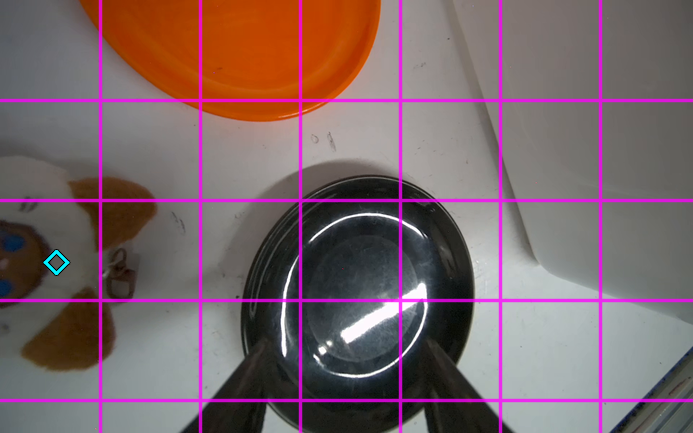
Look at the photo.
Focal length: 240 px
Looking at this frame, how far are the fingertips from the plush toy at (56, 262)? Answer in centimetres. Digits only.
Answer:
11.7
